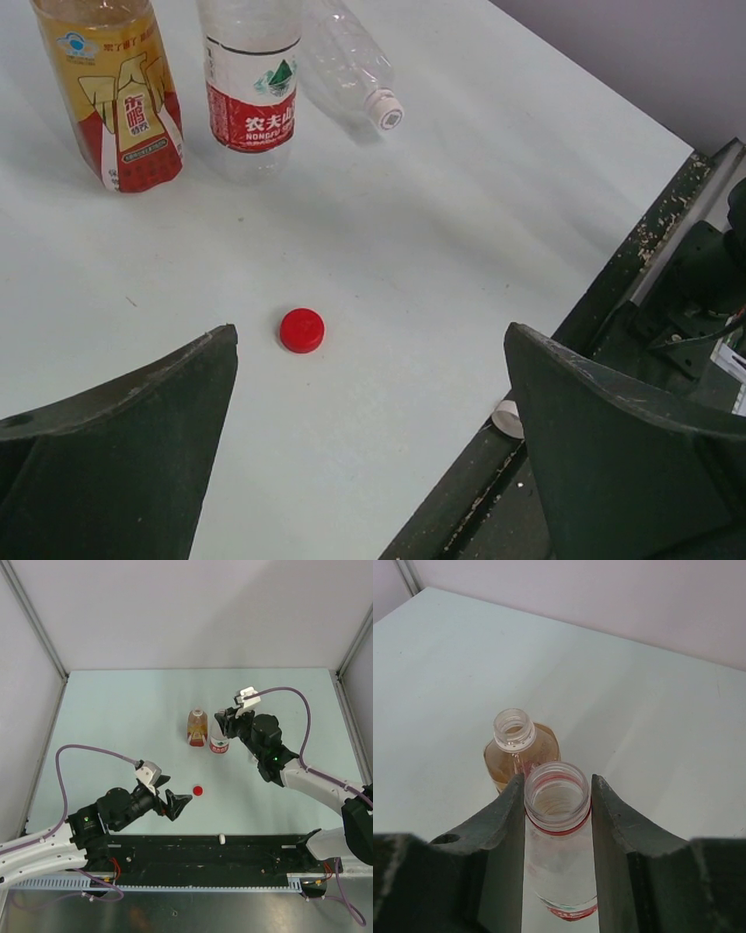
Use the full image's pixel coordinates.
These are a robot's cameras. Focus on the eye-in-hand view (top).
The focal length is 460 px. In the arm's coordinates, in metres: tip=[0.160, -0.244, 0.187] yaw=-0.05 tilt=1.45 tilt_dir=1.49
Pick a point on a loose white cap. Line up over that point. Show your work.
Loose white cap: pixel (507, 418)
Where the gripper would land: (312, 453)
Offset right in the picture ≈ 0.140 m
Offset up in the picture ≈ 0.030 m
Picture right, in the arm's axes = (cos(yaw), sin(yaw)) = (cos(-0.05), sin(-0.05)) = (0.999, -0.050)
Picture up, in the arm's axes = (-sin(yaw), cos(yaw)) = (0.050, 0.999)
Move = offset right · picture right + offset up · picture up = 0.140 · (0.999, -0.050) + 0.030 · (0.050, 0.999) = (0.141, 0.023) m
Goal = tip + move = (0.160, -0.244) + (0.141, 0.023) = (0.301, -0.221) m
Distance to move = √(0.141² + 0.023²) = 0.143 m
Already lined up (within 0.02 m)? 0.143 ≥ 0.02, so no
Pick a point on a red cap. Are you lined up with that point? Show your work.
Red cap: pixel (300, 330)
Where the gripper would land: (312, 453)
Offset right in the picture ≈ -0.015 m
Offset up in the picture ≈ 0.082 m
Picture right, in the arm's axes = (cos(yaw), sin(yaw)) = (cos(-0.05), sin(-0.05)) = (0.999, -0.050)
Picture up, in the arm's axes = (-sin(yaw), cos(yaw)) = (0.050, 0.999)
Move = offset right · picture right + offset up · picture up = -0.015 · (0.999, -0.050) + 0.082 · (0.050, 0.999) = (-0.011, 0.083) m
Goal = tip + move = (0.160, -0.244) + (-0.011, 0.083) = (0.149, -0.161) m
Distance to move = √((-0.011)² + 0.083²) = 0.084 m
Lined up (within 0.02 m)? 0.084 ≥ 0.02, so no
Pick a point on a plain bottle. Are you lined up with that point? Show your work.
Plain bottle: pixel (344, 53)
Where the gripper would land: (312, 453)
Offset right in the picture ≈ 0.000 m
Offset up in the picture ≈ 0.395 m
Picture right, in the arm's axes = (cos(yaw), sin(yaw)) = (cos(-0.05), sin(-0.05)) = (0.999, -0.050)
Picture up, in the arm's axes = (-sin(yaw), cos(yaw)) = (0.050, 0.999)
Move = offset right · picture right + offset up · picture up = 0.000 · (0.999, -0.050) + 0.395 · (0.050, 0.999) = (0.020, 0.395) m
Goal = tip + move = (0.160, -0.244) + (0.020, 0.395) = (0.180, 0.151) m
Distance to move = √(0.020² + 0.395²) = 0.396 m
Lined up (within 0.02 m)? 0.396 ≥ 0.02, so no
